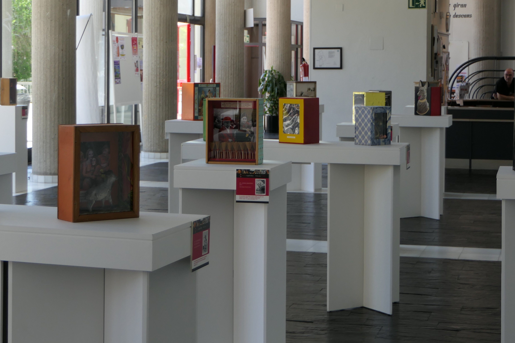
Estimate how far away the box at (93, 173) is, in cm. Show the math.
Opposite edges: (98, 123), (98, 220)
True size ~ 30.5 cm
Size in the image = 220 - 123 = 97 px
Focal length ~ 1070 px
Depth = focal length * true size / size in the image = 1070 * 30.5 / 97 = 336.4 cm
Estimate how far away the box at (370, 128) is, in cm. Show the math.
Opposite edges: (372, 106), (372, 145)
True size ~ 26.1 cm
Size in the image = 145 - 106 = 39 px
Depth = focal length * true size / size in the image = 1070 * 26.1 / 39 = 716.1 cm
